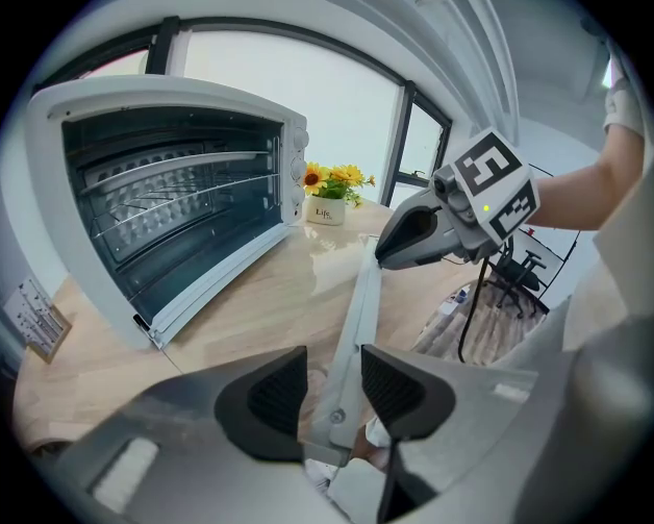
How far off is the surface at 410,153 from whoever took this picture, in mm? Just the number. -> 1264
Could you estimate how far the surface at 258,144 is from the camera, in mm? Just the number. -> 271
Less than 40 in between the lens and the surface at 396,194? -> nope
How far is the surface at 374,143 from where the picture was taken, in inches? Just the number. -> 43.2
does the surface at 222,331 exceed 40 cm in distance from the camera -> nope
